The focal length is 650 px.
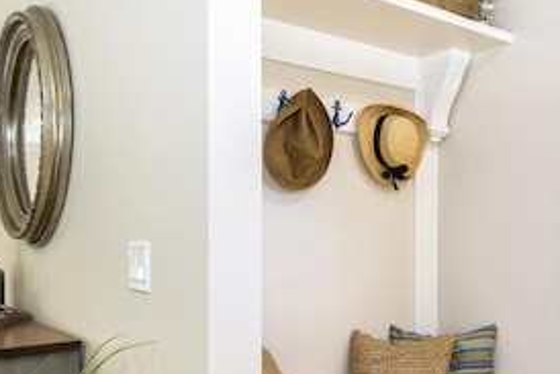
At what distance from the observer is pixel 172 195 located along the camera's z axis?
4.73ft

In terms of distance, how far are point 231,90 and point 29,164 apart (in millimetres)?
1293

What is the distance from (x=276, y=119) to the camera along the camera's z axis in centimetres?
215

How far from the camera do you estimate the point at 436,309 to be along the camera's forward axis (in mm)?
2600

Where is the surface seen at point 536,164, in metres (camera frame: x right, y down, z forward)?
(0.91, -0.08, 2.25)

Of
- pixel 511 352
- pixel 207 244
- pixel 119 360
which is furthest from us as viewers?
pixel 511 352

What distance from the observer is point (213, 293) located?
1.29 m

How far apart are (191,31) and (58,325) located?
1.15 m

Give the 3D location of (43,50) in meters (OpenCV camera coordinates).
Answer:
(-0.69, -0.39, 2.09)

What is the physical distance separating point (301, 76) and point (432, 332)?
1138 millimetres

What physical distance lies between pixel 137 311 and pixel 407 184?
136cm

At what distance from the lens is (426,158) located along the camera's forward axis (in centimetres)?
262

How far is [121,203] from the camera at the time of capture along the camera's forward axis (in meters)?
1.69

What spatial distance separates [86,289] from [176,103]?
2.39 feet

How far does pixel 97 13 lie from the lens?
1866 millimetres

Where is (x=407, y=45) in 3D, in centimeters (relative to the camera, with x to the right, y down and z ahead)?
(49, -52, 250)

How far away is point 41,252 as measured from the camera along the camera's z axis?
2.29 metres

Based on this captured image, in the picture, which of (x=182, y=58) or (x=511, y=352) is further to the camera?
(x=511, y=352)

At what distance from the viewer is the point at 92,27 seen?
6.21 feet

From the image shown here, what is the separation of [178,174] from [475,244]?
4.72 feet

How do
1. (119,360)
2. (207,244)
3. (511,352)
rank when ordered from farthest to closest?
(511,352), (119,360), (207,244)

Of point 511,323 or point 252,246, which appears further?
point 511,323
